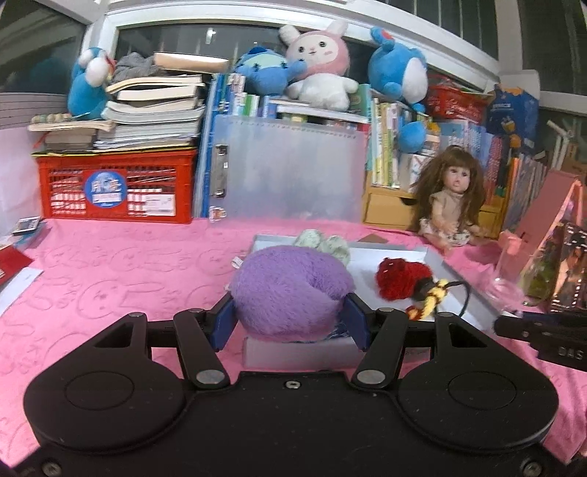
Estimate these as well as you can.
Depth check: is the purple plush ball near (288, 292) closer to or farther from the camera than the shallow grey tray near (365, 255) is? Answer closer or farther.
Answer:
closer
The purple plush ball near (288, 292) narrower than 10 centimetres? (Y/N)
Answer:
Y
